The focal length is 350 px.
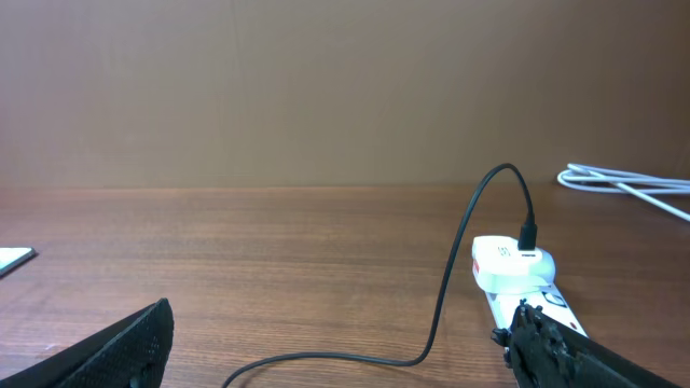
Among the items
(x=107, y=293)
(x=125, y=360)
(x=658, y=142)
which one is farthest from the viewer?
(x=658, y=142)

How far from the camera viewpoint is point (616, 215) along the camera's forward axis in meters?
0.486

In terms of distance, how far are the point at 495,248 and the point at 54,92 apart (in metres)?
0.761

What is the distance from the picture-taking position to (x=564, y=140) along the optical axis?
0.564 m

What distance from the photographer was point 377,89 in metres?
0.561

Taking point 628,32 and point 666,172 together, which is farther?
point 666,172

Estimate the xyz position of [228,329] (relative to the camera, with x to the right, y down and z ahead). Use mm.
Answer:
(-111, 133, 339)

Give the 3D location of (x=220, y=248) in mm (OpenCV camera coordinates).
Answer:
(-163, 75, 471)

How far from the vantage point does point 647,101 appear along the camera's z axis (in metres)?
0.525

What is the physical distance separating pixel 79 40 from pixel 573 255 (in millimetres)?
798

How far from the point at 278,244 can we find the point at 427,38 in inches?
14.61

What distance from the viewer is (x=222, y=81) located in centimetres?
58.0

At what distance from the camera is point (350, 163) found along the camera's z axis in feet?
2.039

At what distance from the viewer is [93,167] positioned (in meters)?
0.679

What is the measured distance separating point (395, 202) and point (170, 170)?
0.428 m

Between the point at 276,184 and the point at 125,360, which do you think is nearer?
the point at 125,360

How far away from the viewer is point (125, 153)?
659mm
